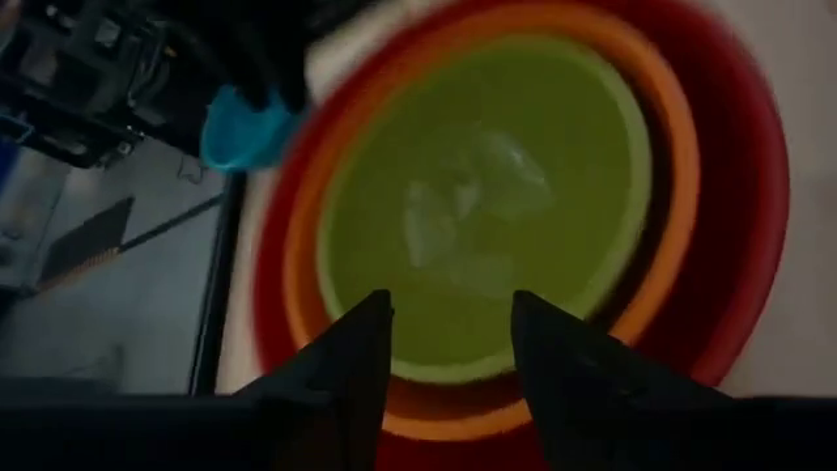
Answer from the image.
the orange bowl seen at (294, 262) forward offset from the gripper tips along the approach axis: 14.0 cm
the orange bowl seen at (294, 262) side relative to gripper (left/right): Left
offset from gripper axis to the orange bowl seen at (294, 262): 8.8 cm to the left / 4.5 cm down
